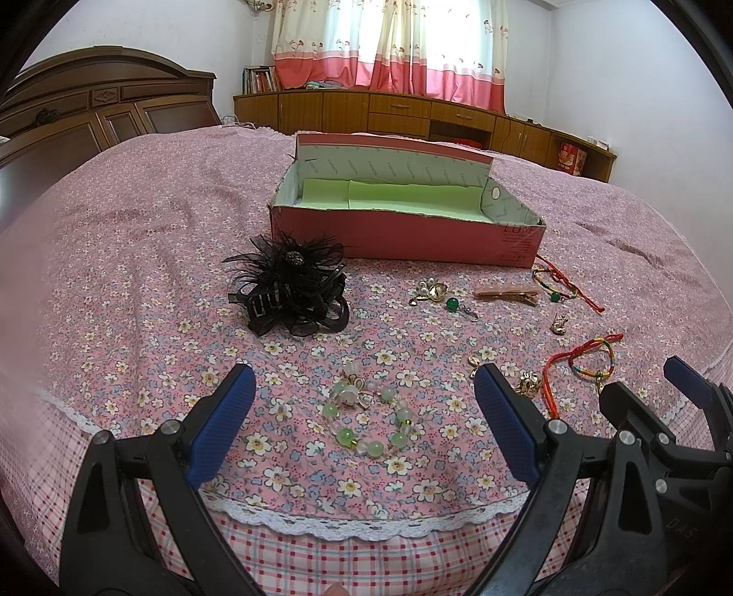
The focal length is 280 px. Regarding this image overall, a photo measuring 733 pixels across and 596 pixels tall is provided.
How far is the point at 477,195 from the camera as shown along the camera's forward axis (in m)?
0.373

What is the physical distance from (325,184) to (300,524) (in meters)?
0.361

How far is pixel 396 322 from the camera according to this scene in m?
0.191

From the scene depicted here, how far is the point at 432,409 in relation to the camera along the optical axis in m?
0.138

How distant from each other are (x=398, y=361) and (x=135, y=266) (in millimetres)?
257

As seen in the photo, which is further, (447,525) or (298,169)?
(298,169)

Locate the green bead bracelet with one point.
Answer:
(371, 420)

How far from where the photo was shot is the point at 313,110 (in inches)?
77.24

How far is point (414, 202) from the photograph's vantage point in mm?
365

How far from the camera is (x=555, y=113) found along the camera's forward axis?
79.93 inches

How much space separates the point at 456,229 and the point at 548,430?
7.67 inches

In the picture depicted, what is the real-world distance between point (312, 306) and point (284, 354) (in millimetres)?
35

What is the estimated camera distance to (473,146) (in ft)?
7.246

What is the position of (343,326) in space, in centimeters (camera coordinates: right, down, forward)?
(-1.2, 2.3, 18.4)

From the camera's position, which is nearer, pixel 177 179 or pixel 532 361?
pixel 532 361

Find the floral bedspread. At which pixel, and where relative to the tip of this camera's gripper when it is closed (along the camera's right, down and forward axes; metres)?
(137, 256), offset (-0.230, -0.071, 0.090)

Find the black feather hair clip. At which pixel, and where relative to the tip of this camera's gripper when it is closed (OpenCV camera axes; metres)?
[293, 288], offset (-0.042, -0.037, 0.041)

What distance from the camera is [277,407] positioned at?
0.429 ft

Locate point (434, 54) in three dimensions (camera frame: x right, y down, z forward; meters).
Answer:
(0.683, -2.222, 1.877)
